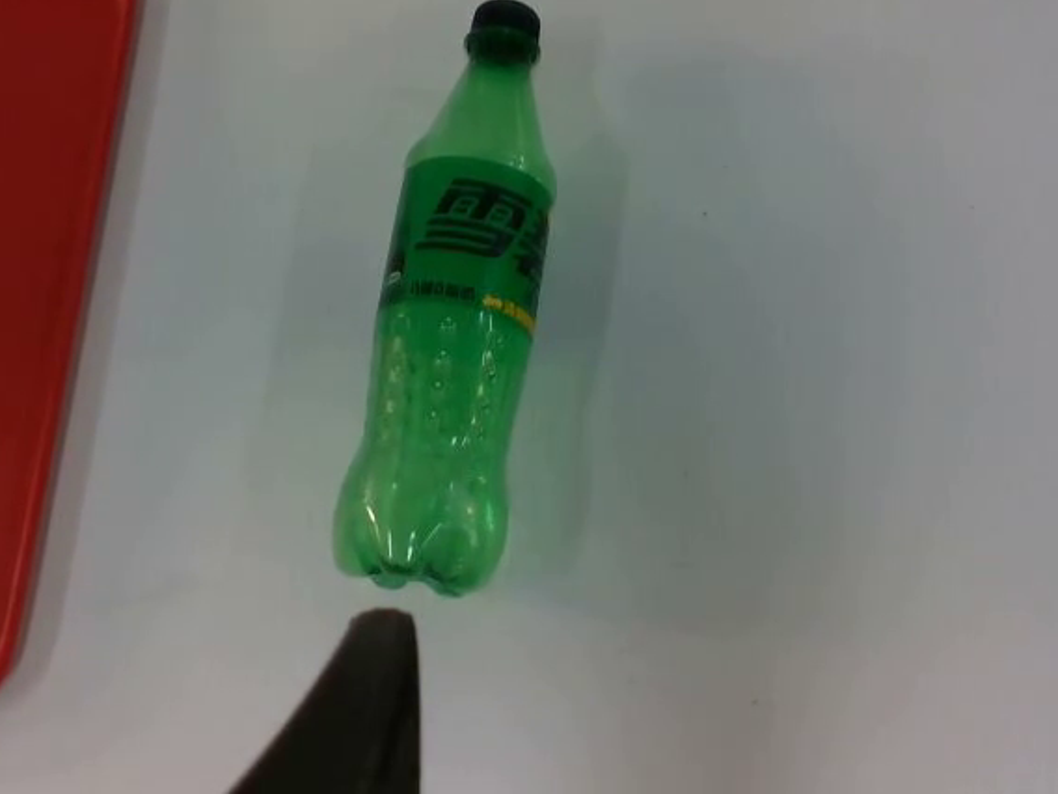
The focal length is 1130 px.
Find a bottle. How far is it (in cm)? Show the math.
Location: (423, 496)
Opposite edges: (384, 285), (536, 306)
Apparent size = √((536 − 384)² + (306 − 285)²) = 153 px
Physical size ≈ 5.7 cm
Depth = focal length × physical size ÷ apparent size = 1130 × 5.7 ÷ 153 = 42.1 cm
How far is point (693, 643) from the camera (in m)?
0.423
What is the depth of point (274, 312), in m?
0.478
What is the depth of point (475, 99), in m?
0.450
